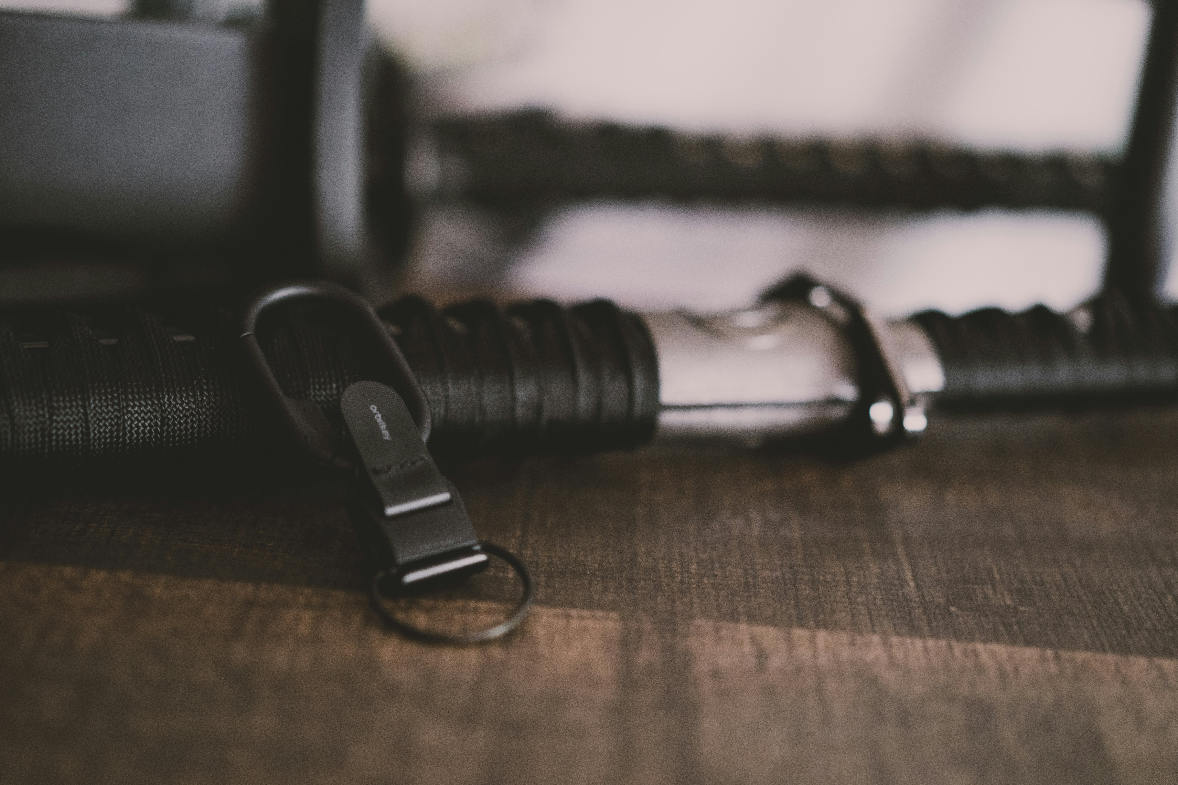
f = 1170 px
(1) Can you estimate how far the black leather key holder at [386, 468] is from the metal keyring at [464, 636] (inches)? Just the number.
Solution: 1.3
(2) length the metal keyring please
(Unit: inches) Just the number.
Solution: 1.1
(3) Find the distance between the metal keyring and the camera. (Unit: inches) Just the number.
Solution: 8.4
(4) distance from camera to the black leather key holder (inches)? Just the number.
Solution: 8.7
